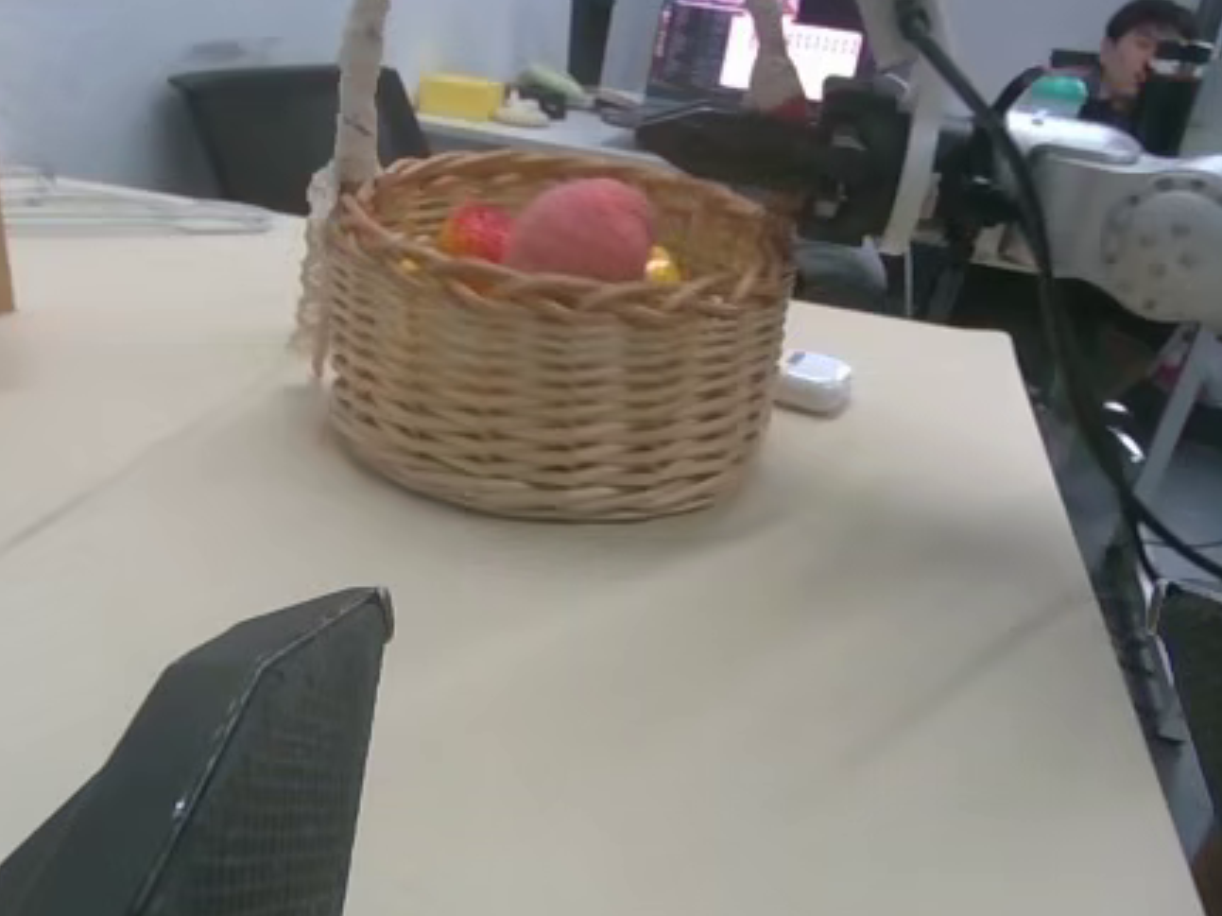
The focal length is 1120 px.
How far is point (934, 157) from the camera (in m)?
0.40
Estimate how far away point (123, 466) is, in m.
0.41
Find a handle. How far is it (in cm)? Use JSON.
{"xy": [358, 160], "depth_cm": 42.4}
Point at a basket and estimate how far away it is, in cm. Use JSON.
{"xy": [506, 392], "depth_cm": 37.9}
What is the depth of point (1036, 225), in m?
0.40
